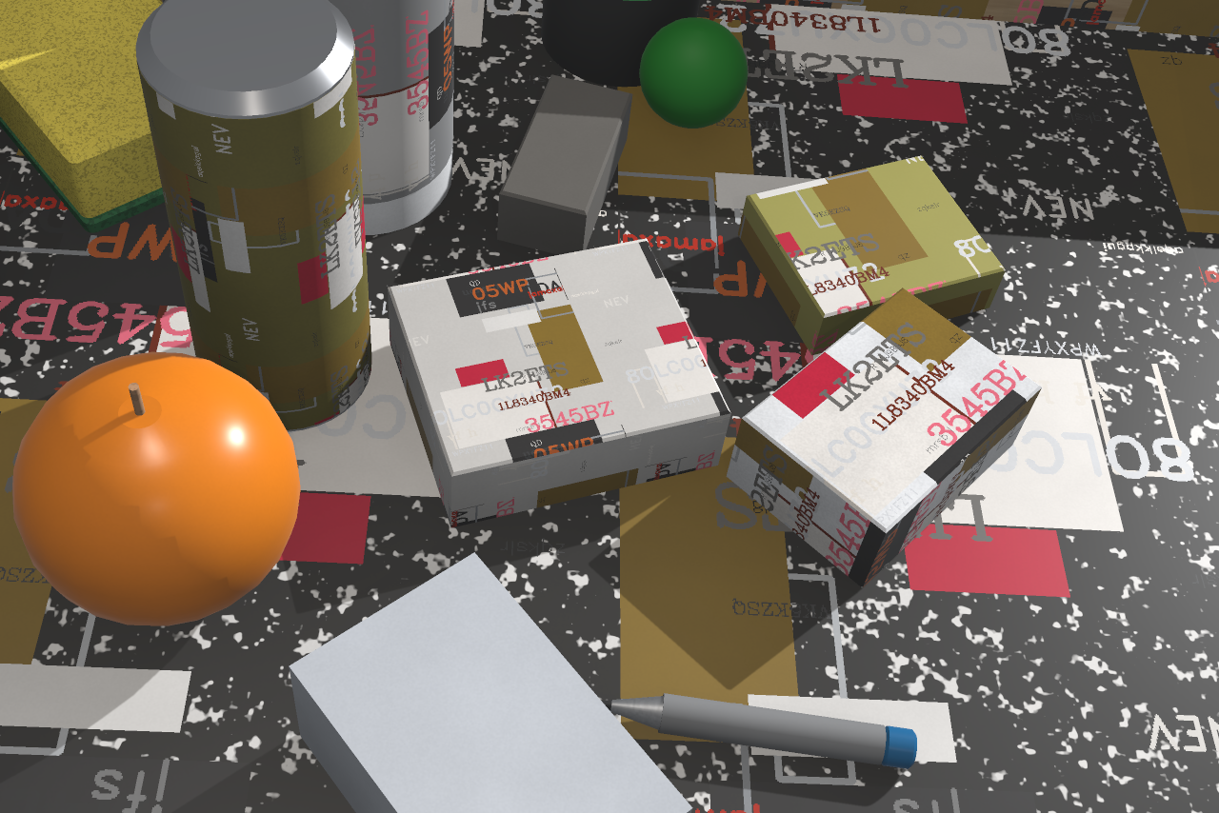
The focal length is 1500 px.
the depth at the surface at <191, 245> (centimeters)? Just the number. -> 39.9
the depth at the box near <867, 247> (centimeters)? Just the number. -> 50.3
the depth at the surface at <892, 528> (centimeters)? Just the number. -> 42.3
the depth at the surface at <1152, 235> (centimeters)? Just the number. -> 54.9
